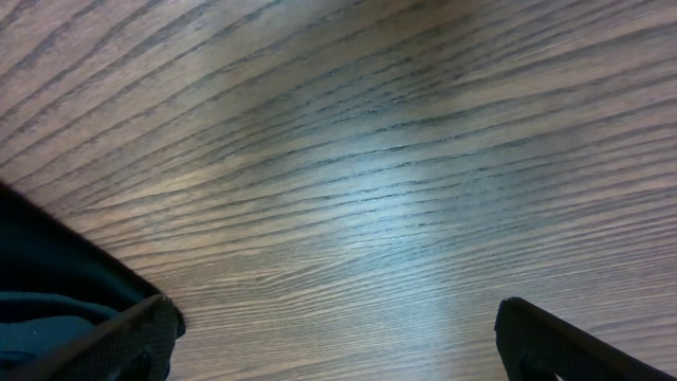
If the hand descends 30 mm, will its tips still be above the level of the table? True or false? true
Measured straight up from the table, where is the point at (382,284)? about 0 mm
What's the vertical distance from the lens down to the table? about 121 mm
